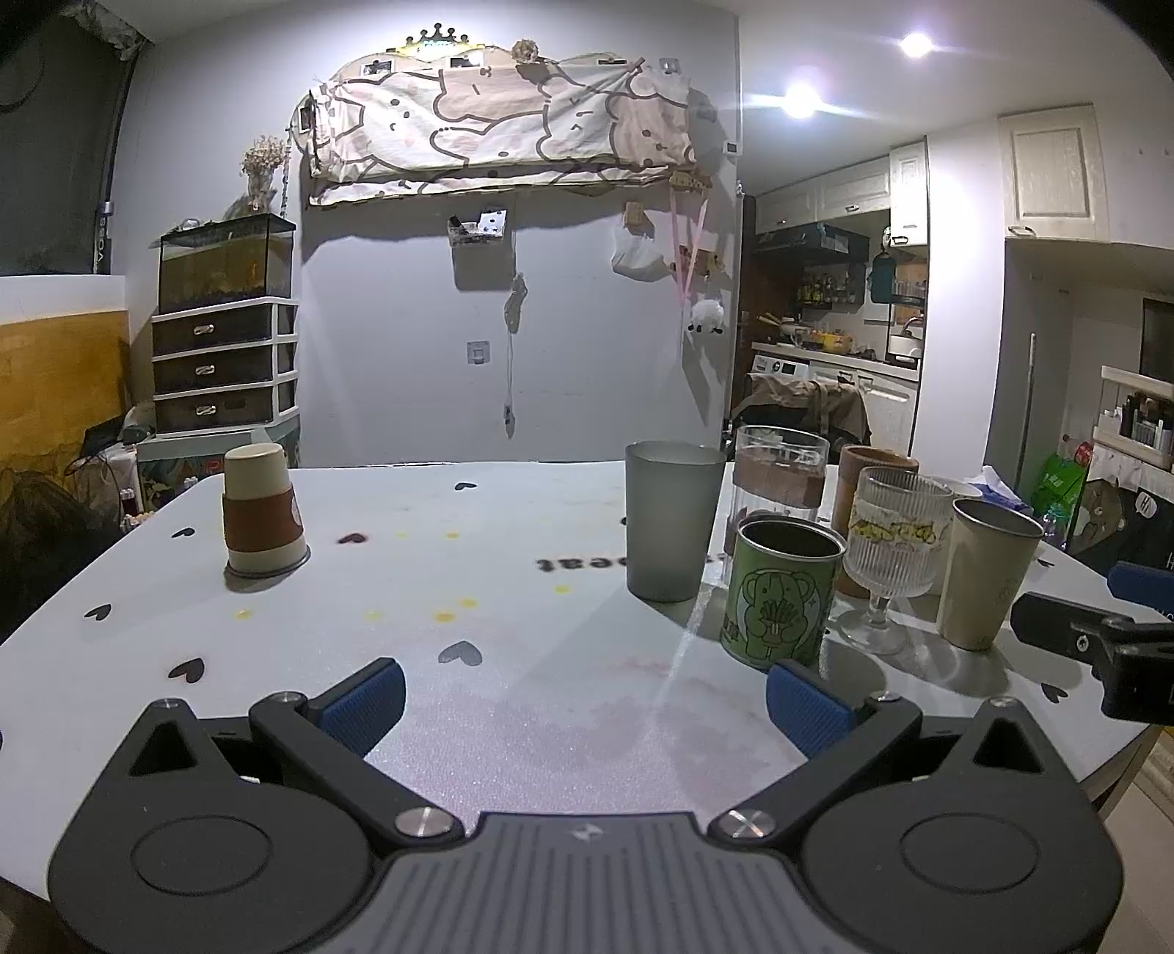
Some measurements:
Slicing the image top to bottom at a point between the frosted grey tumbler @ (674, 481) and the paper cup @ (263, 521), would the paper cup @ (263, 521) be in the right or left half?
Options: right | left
left

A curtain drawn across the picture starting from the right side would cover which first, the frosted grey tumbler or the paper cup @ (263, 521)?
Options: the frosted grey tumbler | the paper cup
the frosted grey tumbler

